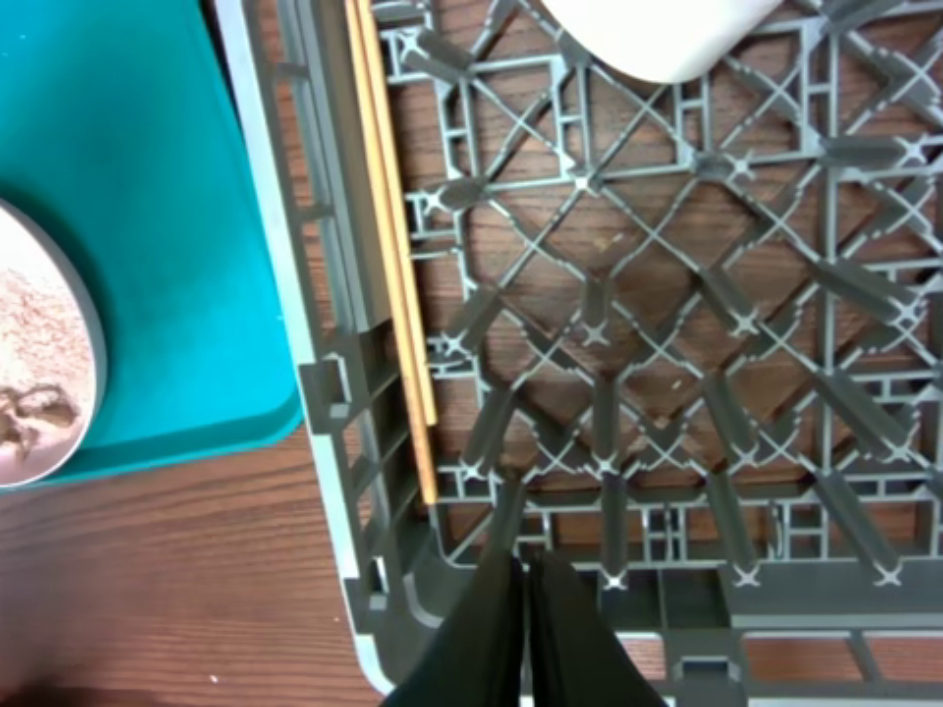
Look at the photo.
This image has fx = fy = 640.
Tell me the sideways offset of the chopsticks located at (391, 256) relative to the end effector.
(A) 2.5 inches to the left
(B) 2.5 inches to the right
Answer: A
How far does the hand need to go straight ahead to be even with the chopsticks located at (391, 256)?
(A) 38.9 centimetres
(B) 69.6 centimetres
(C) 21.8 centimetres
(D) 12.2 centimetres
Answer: C
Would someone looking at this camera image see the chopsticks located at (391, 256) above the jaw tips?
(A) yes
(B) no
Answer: A
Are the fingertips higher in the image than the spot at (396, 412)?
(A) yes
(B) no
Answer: B
